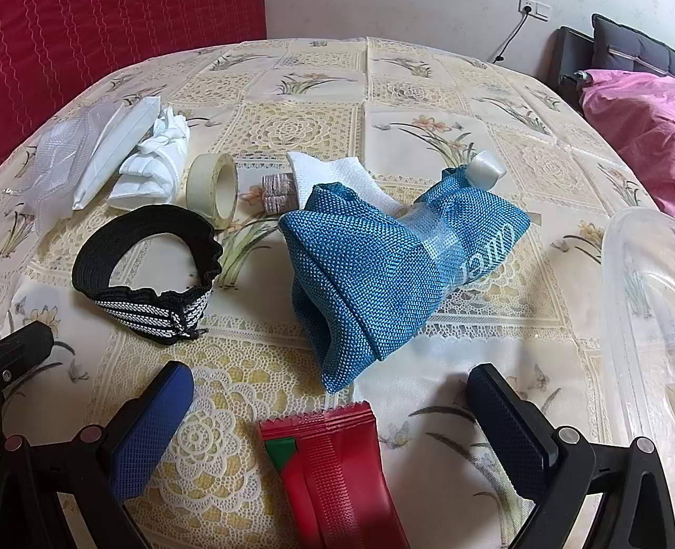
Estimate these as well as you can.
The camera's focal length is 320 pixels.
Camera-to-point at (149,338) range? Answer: 11.0 cm.
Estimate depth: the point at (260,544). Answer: 7.3 cm.
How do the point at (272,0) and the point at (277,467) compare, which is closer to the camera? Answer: The point at (277,467).
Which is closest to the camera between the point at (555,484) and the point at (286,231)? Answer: The point at (555,484).
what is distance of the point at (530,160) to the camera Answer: 21.0 cm.
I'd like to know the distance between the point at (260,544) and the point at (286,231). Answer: 10.1 cm.
